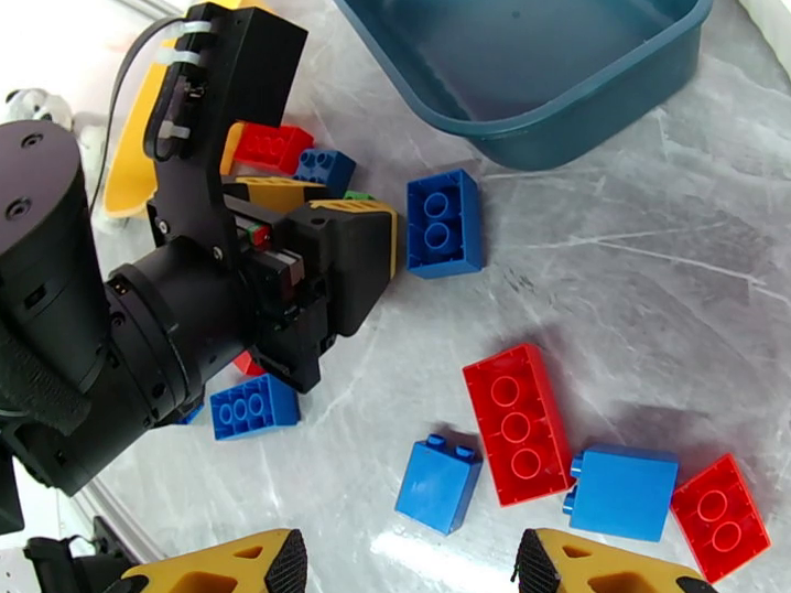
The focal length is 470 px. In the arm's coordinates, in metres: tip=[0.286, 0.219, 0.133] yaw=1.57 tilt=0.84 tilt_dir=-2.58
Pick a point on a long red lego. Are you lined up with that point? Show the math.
Long red lego: at (518, 423)
Where the gripper would land if lowered vertically: (544, 482)
Error right in the picture ≈ -0.013 m
Error up in the picture ≈ 0.025 m
Picture right, in the arm's axes = (cos(yaw), sin(yaw)) = (cos(1.57), sin(1.57)) = (0.001, 1.000)
Picture up, in the arm's axes = (-sin(yaw), cos(yaw)) = (-1.000, 0.001)
Move = error right * picture right + error up * picture up = -0.013 * (0.001, 1.000) + 0.025 * (-1.000, 0.001) = (-0.025, -0.013) m
Goal = tip + move = (0.286, 0.219) + (-0.025, -0.013) = (0.261, 0.206) m
Distance to move = sqrt((-0.025)^2 + (-0.013)^2) = 0.028 m
Lined up (within 0.02 m)? 0.028 >= 0.02, so no
